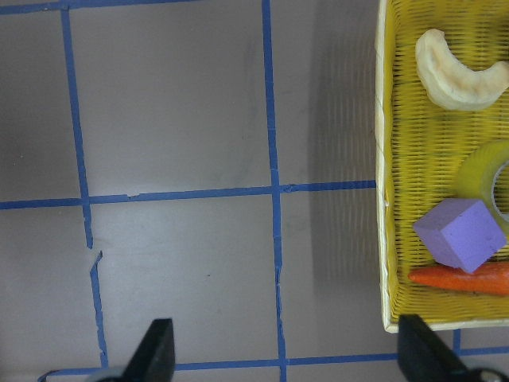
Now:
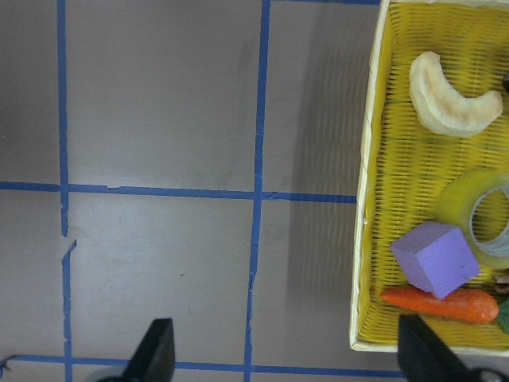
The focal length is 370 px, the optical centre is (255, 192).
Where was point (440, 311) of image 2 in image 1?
[470, 286]
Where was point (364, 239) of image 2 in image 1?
[387, 222]
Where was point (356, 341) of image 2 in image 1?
[390, 324]
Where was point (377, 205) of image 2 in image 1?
[396, 187]
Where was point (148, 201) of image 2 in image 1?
[168, 206]
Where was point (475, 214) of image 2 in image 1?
[495, 186]
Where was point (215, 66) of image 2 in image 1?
[221, 66]
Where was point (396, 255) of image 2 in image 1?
[420, 234]
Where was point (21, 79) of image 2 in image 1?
[34, 98]
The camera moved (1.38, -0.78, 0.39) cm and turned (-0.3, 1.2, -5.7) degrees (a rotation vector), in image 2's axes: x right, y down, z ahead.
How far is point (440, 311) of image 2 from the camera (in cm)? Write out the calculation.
In image 1: (470, 286)
Lens distortion: small
Corrected for the turn = (470, 286) rotated by (0.3, -1.2, 5.7) degrees = (449, 303)
Parallax in x = 449 - 440 = 9 px, too small to triangulate
Estimated depth ≈ 45.0 cm
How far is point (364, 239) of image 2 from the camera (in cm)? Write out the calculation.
In image 1: (387, 222)
Lens distortion: small
Corrected for the turn = (387, 222) rotated by (0.3, -1.2, 5.7) degrees = (375, 232)
Parallax in x = 375 - 364 = 11 px
Pixels from centre = 375 - 255 = 120 px
Depth = (focal length × move right - pixels from centre × move ahead) / parallax = (370 × 1.38 - 120 × 0.39) / 11 = (510.6 - 46.8) / 11 = 463.8 / 11 = 42.2 cm
